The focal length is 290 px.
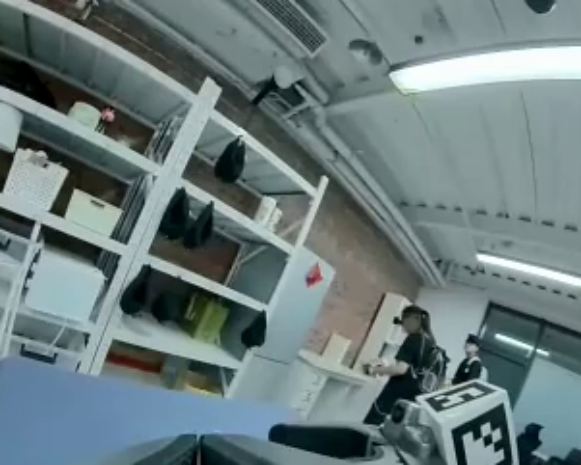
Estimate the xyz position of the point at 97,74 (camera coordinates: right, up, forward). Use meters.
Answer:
(-0.956, 0.922, 1.300)

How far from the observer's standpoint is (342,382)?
3.030m

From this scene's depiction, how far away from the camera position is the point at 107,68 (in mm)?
1227

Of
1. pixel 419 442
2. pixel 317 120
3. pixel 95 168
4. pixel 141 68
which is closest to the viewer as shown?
pixel 419 442

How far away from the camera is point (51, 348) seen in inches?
34.68

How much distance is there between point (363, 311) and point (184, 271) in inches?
118.54

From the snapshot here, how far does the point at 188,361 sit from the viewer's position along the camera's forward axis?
6.502ft

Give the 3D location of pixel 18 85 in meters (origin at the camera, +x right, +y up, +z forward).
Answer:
(-1.025, 0.683, 0.824)

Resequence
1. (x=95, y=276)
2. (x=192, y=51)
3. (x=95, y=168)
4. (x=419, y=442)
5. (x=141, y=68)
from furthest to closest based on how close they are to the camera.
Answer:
1. (x=192, y=51)
2. (x=95, y=168)
3. (x=141, y=68)
4. (x=95, y=276)
5. (x=419, y=442)

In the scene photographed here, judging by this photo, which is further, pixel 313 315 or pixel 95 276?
pixel 313 315

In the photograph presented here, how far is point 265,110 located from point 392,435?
8.339 ft

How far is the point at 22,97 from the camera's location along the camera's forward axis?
828 mm

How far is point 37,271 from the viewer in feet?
2.771

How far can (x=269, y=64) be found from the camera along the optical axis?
1.966m

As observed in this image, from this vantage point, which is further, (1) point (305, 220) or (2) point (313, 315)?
(2) point (313, 315)

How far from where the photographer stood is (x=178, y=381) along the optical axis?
1.696 metres

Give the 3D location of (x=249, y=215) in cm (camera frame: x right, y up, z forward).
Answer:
(-32.4, 14.7, 242.2)

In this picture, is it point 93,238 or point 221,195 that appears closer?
point 93,238

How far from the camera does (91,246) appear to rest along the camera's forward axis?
1509 mm

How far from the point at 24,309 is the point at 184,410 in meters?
0.928

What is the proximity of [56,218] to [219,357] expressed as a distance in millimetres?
1220

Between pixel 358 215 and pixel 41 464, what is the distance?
3529mm

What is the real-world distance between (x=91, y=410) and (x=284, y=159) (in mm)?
2546
